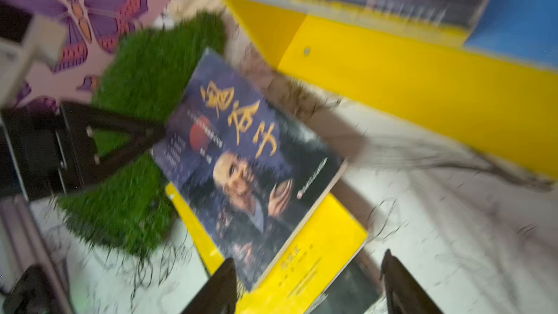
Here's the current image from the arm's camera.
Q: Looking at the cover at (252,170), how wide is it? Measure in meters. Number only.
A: 0.139
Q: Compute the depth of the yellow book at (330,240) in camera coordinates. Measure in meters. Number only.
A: 0.216
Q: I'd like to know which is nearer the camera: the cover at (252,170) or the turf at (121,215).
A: cover
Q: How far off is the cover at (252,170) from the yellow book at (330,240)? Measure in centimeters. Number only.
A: 10.1
